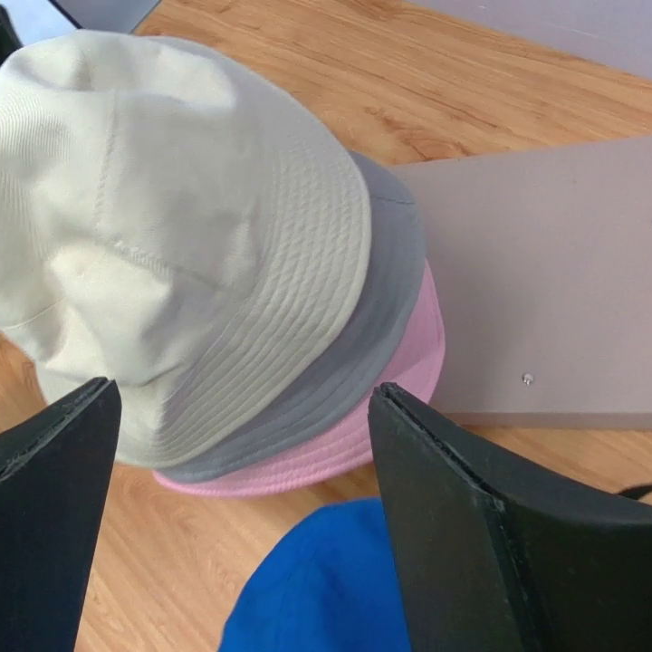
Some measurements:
To push the beige hat off the nearer of the photo's left and right edges, which side of it do I poke, left or right? Answer: right
Would it be false to say the grey brim at x=333, y=383 is to the right of the beige hat from the camera's view? Answer: no
